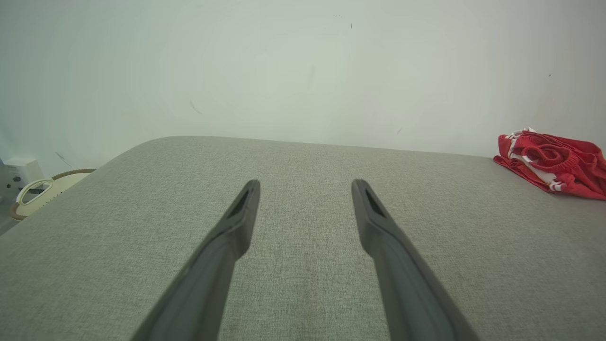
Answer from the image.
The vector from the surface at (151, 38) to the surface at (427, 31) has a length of 646 mm.
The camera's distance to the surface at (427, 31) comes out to 517 mm.
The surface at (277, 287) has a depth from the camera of 193 mm.
